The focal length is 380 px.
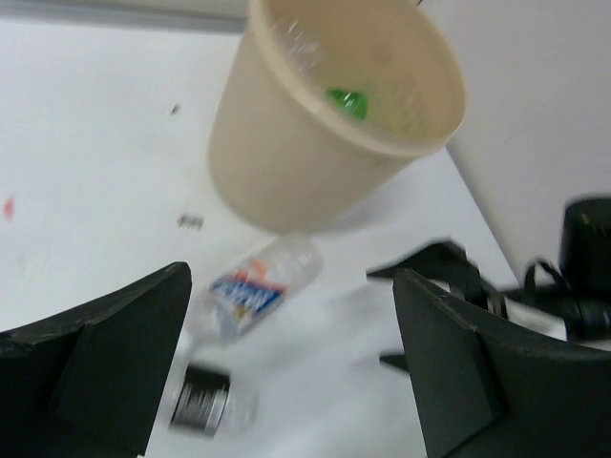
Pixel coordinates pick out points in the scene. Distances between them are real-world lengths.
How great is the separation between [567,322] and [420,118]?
0.844ft

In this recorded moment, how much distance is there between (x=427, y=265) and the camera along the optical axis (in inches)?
12.48

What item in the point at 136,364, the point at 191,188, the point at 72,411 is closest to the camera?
the point at 72,411

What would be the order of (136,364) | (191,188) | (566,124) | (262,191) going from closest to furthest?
(136,364), (262,191), (191,188), (566,124)

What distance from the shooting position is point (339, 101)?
0.504m

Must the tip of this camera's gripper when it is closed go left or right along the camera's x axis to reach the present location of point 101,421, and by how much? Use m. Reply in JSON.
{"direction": "left", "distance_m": 0.042}

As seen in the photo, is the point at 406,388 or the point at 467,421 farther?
the point at 406,388

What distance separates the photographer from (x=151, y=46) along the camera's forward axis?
536mm

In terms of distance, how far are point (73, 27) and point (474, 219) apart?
2.371 ft

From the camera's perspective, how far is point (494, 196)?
72.8cm

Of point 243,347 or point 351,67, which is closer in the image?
point 243,347

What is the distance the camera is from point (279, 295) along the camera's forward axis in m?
0.410

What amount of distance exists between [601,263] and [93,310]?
0.322 m

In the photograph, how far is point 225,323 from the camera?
1.217ft

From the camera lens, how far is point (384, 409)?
18.98 inches

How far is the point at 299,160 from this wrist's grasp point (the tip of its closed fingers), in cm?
21.5

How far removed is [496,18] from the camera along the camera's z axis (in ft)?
2.175

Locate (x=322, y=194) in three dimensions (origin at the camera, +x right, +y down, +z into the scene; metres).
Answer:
(0.017, -0.040, 0.392)

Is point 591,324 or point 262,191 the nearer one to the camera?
point 591,324

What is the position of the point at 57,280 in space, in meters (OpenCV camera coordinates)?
(-0.249, 0.048, 0.373)

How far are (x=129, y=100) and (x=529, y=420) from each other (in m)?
0.542

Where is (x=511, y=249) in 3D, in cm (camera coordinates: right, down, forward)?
(39.8, 3.3, 72.2)

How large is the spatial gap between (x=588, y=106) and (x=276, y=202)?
524mm

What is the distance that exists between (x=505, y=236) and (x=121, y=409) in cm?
76.7

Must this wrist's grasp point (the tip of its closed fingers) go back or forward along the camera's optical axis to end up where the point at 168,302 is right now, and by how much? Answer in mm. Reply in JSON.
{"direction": "back", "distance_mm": 22}

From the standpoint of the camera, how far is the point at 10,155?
398mm

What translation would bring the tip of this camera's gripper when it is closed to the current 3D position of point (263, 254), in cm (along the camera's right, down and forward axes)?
(-4.1, 0.8, 27.5)
